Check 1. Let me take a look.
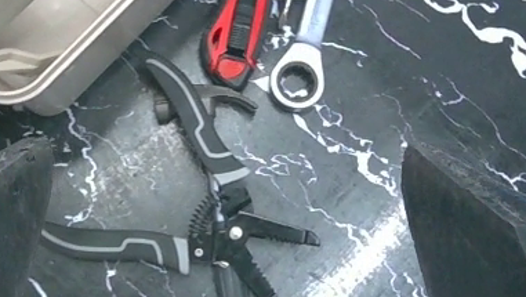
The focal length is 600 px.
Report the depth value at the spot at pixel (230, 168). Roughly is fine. 36 centimeters.
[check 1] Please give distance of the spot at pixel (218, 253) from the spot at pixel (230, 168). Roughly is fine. 5 centimeters.
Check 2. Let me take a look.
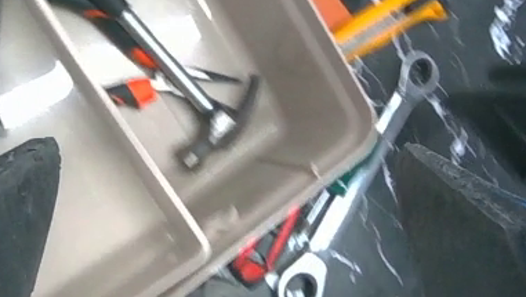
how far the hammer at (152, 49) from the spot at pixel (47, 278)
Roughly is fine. 17 centimeters.
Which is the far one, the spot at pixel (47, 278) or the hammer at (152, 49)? The hammer at (152, 49).
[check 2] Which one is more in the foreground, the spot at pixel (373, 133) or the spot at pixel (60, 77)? The spot at pixel (60, 77).
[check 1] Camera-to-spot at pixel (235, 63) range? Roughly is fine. 38 centimeters.
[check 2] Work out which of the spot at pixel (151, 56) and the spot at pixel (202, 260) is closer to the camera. The spot at pixel (202, 260).
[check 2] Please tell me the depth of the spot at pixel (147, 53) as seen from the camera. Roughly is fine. 40 centimeters.
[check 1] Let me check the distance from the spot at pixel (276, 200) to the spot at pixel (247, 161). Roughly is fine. 3 centimeters.
